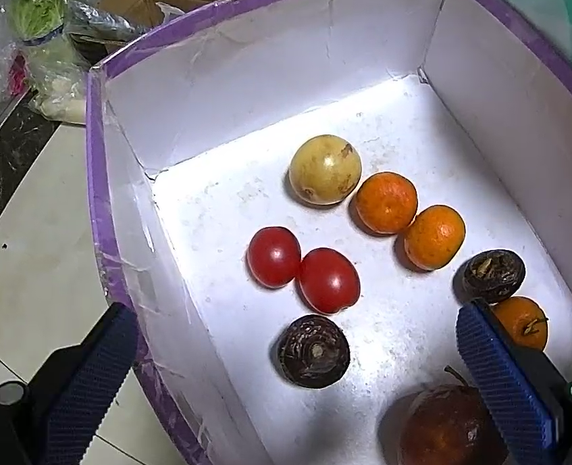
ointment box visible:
no
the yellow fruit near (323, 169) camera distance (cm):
24
